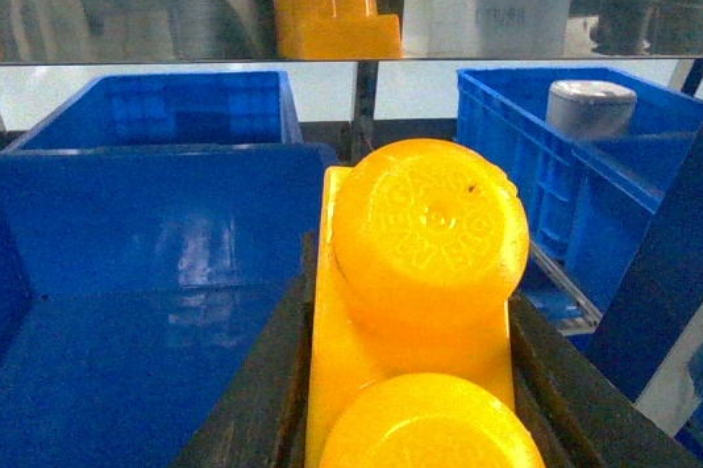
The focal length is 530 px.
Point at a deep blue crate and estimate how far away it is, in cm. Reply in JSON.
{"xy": [232, 107], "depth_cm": 97.0}
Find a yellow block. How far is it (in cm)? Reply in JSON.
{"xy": [424, 234], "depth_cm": 6.9}
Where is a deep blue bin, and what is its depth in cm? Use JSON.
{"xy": [503, 126], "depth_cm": 83.1}
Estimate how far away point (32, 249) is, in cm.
55.5
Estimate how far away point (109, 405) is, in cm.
46.3
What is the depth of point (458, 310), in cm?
6.8
